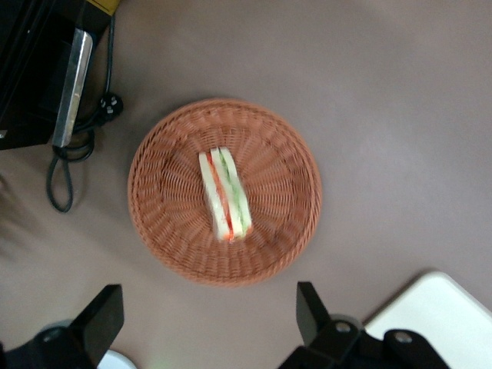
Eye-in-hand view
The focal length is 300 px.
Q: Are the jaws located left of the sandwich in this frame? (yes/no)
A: no
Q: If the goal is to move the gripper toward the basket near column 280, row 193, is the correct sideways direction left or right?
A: right
